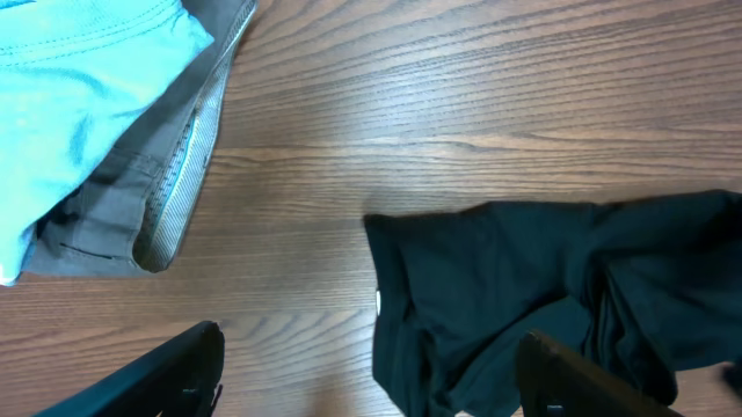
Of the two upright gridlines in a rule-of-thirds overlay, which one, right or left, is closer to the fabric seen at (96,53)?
Left

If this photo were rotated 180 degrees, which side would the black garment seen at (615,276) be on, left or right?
Left

